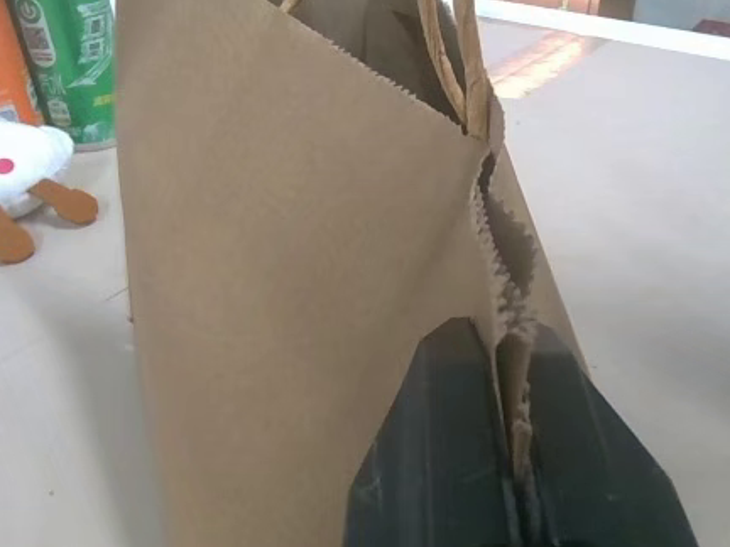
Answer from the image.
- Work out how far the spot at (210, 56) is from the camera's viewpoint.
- 15.9 centimetres
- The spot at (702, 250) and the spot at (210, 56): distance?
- 25.7 centimetres
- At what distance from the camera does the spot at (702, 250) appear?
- 31.5 centimetres
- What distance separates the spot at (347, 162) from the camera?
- 11.7 centimetres
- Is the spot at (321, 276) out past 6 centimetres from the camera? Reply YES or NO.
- YES
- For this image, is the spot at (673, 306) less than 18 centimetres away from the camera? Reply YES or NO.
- NO
